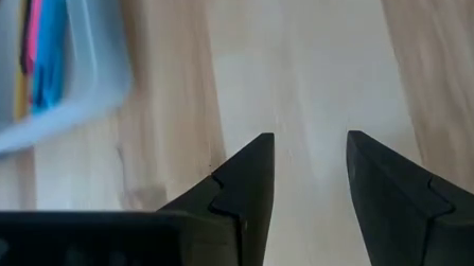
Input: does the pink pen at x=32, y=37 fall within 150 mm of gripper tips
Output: No
